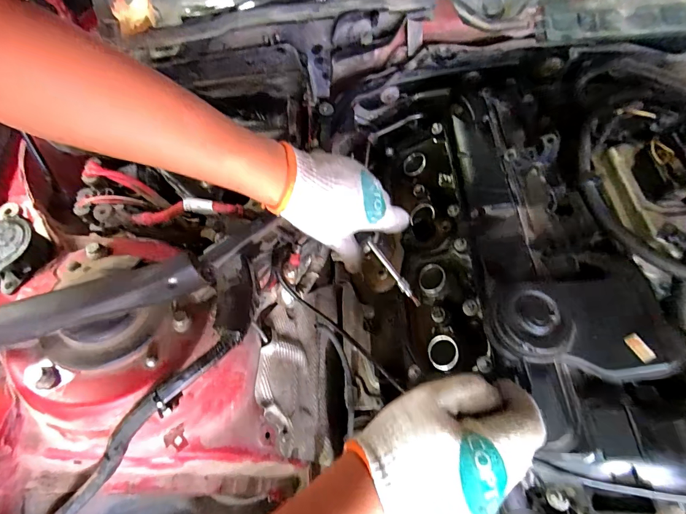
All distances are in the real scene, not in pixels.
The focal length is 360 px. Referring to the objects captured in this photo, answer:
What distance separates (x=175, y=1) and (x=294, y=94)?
19.0 cm

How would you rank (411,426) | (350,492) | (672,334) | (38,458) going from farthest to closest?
(38,458) → (672,334) → (411,426) → (350,492)

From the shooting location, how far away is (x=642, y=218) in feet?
1.286

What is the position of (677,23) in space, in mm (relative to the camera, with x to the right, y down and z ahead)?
(364, -254, 397)

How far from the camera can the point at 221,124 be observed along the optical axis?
300mm

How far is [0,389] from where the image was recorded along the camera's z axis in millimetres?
361

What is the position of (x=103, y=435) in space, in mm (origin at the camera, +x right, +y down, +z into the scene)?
(-224, 167, 341)

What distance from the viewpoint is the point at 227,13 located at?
1.478 feet

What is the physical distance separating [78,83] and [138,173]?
0.757ft

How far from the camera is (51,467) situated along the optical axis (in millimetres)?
362

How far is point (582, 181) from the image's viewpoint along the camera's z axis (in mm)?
424

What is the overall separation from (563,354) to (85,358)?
0.427m

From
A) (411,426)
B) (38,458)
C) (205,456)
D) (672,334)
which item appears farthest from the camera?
(205,456)

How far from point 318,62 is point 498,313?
392 mm

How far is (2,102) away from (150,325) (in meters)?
0.208

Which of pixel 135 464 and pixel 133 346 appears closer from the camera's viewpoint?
pixel 133 346

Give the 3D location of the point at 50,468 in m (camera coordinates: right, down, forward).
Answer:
(-0.291, 0.210, 0.362)

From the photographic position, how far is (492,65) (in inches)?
21.76

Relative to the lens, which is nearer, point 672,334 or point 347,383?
point 672,334

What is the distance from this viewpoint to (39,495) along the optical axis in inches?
14.57

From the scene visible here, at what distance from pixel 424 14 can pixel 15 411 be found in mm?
603

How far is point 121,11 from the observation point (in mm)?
492

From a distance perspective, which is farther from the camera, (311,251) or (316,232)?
(311,251)
